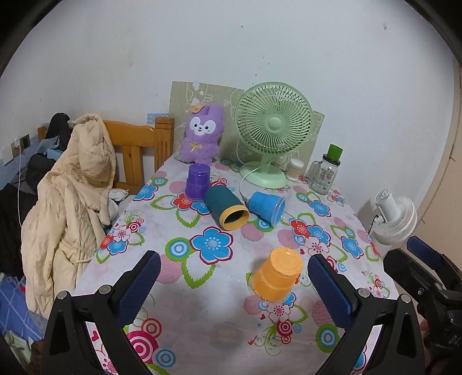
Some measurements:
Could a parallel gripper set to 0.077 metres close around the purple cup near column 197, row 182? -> Yes.
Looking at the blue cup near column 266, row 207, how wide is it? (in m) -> 0.067 metres.
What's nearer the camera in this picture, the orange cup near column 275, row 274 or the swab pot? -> The orange cup.
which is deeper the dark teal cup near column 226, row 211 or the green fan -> The green fan.
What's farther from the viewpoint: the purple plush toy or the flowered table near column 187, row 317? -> The purple plush toy.
